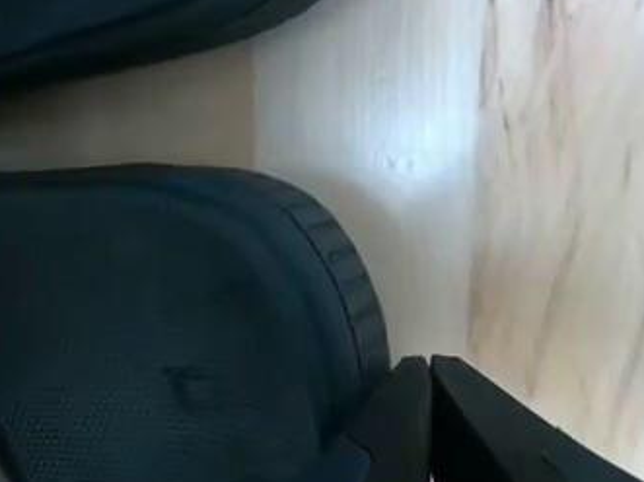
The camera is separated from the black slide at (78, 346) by 0.130 meters.
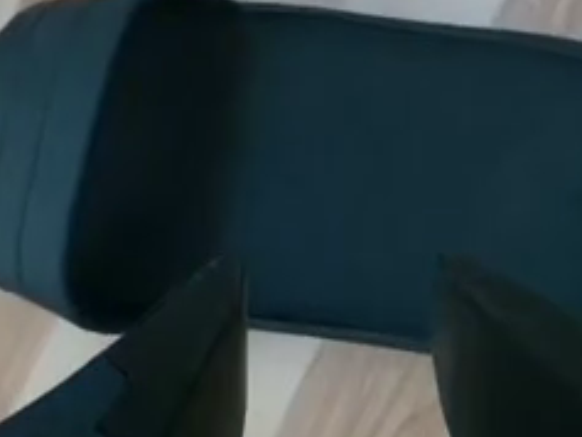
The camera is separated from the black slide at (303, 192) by 0.199 meters.
